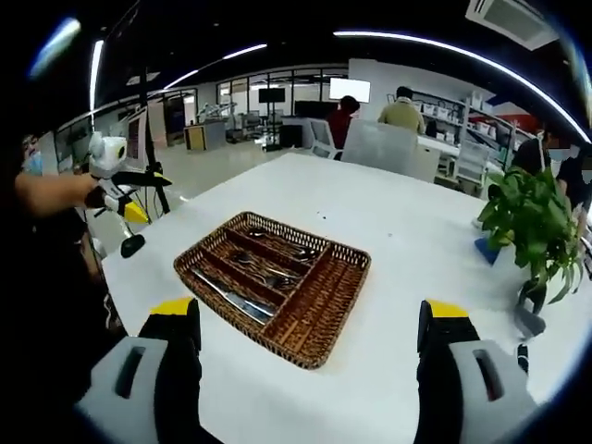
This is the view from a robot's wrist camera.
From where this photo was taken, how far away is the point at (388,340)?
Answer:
26.4cm
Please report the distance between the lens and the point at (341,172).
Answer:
91.9cm
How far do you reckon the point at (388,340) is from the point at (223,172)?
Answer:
358.2cm
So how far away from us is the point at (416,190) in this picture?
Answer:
78.9cm
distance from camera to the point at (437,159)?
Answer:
217.8cm
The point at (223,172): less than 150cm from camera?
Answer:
No
